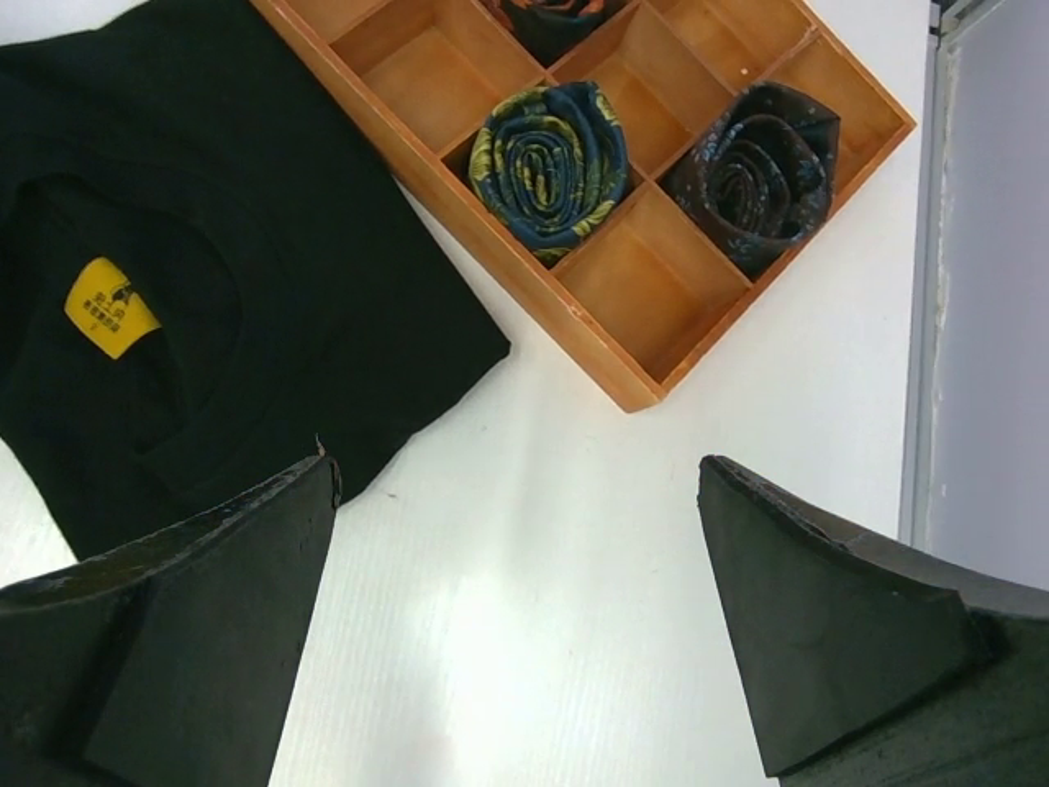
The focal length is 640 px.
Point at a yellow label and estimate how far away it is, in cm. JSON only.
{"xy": [107, 310], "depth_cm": 29.0}
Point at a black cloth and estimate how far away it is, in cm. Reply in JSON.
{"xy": [172, 146], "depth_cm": 32.3}
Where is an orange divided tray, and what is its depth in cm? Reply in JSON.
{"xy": [640, 302], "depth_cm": 39.0}
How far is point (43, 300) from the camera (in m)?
0.30
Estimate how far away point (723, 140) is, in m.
0.35
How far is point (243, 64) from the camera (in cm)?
34.0
